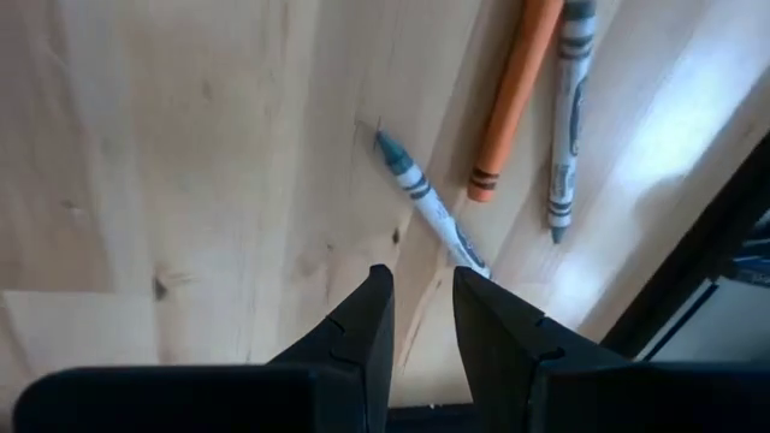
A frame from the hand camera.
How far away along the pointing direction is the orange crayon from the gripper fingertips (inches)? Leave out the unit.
1.3
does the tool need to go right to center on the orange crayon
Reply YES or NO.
YES.
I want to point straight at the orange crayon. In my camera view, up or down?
up
